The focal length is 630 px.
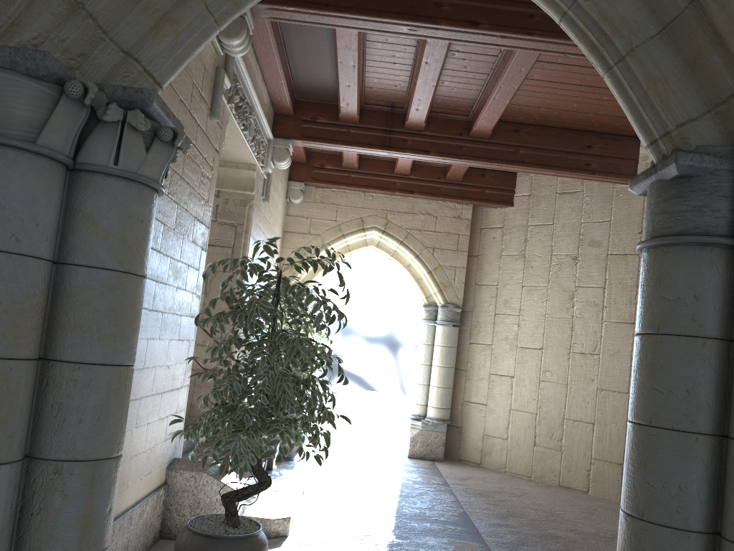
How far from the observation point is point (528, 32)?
3.43 metres

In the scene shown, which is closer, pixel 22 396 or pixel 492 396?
pixel 22 396

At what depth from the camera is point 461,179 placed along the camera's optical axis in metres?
7.09

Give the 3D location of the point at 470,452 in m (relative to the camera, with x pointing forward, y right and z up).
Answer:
(7.16, 1.17, -1.66)

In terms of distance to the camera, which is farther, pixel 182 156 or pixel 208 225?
pixel 208 225

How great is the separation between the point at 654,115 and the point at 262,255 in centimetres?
466

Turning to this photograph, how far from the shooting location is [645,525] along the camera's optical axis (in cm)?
157

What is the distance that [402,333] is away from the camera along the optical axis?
9078mm

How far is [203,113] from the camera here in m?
3.45

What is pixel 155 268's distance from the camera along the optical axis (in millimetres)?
2946

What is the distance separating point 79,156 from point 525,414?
5950 millimetres

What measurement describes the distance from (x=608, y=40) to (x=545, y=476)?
5.57 m

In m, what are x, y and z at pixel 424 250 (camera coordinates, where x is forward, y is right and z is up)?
(7.27, 0.66, 0.63)

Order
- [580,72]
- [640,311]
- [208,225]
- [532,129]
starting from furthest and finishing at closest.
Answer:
[532,129] → [580,72] → [208,225] → [640,311]

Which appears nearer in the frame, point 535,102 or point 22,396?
point 22,396

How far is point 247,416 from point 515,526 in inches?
111

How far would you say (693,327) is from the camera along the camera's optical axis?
5.09ft

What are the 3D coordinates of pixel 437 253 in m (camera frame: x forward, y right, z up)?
(7.27, 0.81, 0.59)

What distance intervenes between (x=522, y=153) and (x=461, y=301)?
6.70 feet

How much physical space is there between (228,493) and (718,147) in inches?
91.2

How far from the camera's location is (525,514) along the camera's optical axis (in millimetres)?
5035

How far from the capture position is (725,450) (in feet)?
5.04

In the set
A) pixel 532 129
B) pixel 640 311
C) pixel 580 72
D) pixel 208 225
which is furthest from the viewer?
pixel 532 129
